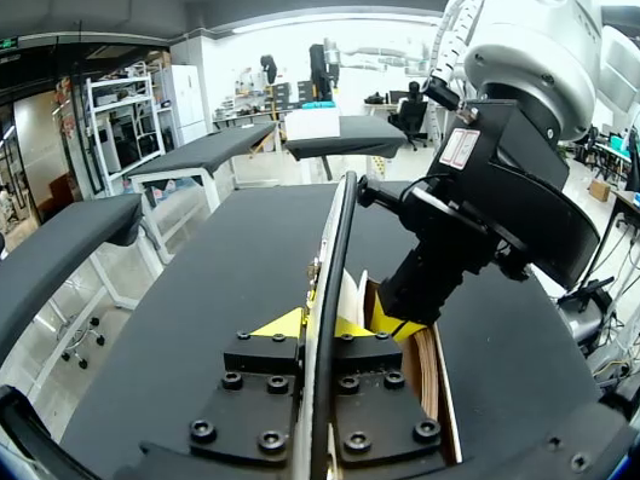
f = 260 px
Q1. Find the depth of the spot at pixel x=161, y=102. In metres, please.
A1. 3.296 m

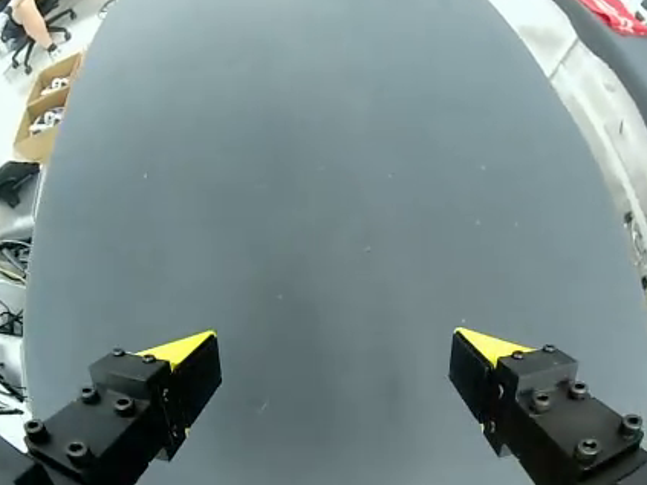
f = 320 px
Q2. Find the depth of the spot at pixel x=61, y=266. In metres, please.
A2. 0.236 m

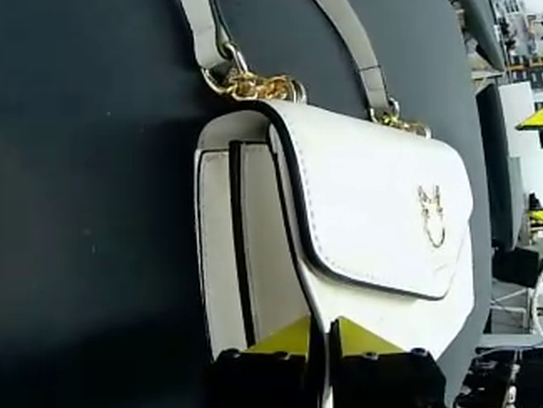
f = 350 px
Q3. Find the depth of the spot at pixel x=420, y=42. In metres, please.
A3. 0.372 m

